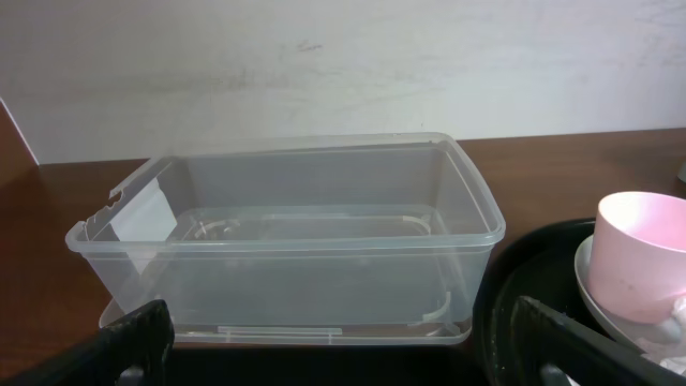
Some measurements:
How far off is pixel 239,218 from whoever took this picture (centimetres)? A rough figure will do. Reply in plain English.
The distance between the lens and pixel 239,218 is 44 centimeters.
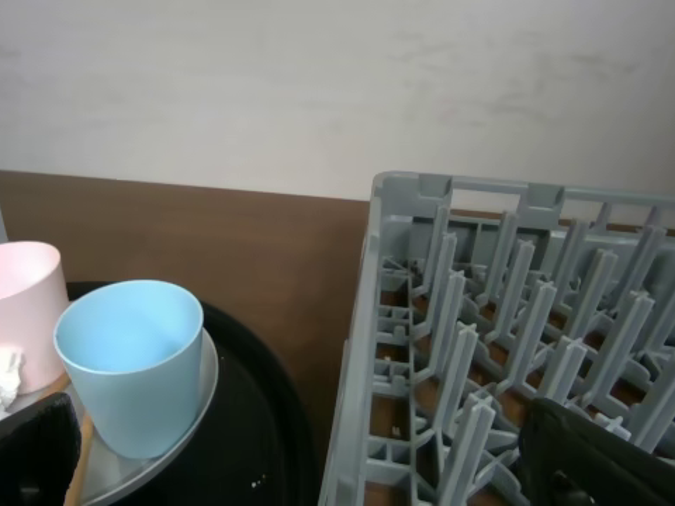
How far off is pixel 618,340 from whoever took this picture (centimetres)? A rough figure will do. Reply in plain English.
The distance between the lens and pixel 618,340 is 31 centimeters.
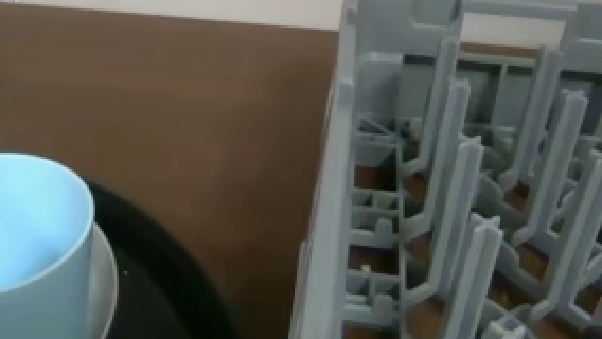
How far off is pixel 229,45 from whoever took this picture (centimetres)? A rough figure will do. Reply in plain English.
The distance between the lens and pixel 229,45 is 58 centimeters.
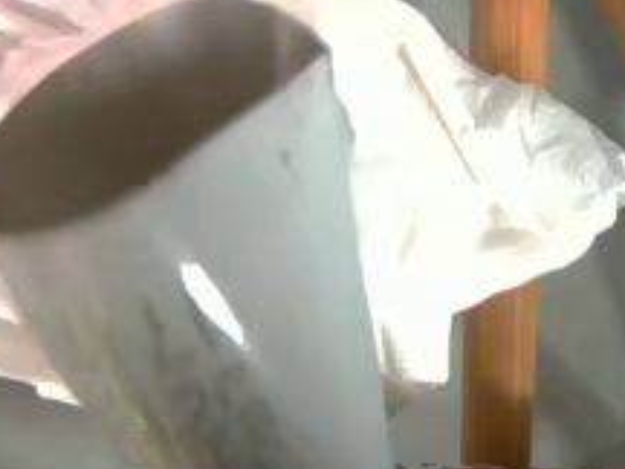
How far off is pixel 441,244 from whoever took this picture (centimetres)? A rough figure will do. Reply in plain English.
The distance between the lens and pixel 441,244 is 9 centimeters.
